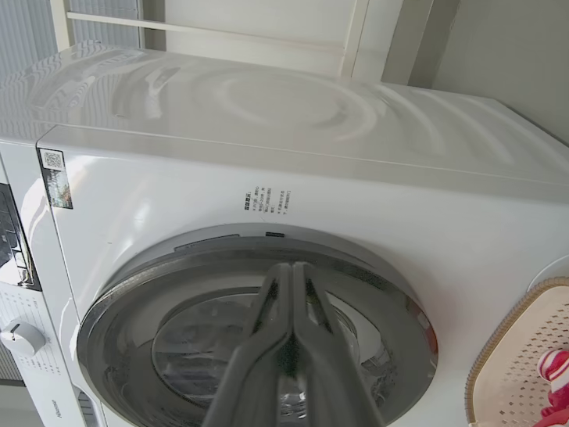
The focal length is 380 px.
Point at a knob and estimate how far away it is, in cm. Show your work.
Location: (22, 339)
Edges: (8, 324), (36, 352)
Span in the image = √((36 - 8)² + (352 - 324)²) = 40 px
Actual span ≈ 5.5 cm
Distance = focal length · actual span / span in the image = 380 · 5.5 / 40 = 52.2 cm
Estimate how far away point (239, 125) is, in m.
0.493
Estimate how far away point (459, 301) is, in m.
0.500
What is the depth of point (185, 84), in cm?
63.4
